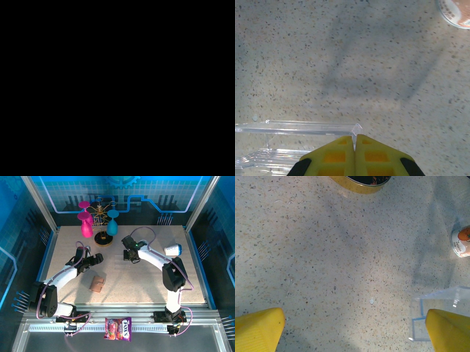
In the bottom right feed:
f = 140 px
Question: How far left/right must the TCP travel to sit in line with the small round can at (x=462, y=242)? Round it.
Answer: To be in line with the small round can at (x=462, y=242), the fingertips should slide 25 cm right.

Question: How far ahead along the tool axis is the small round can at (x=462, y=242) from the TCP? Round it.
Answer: For the fingertips to be even with the small round can at (x=462, y=242), the arm must advance 26 cm.

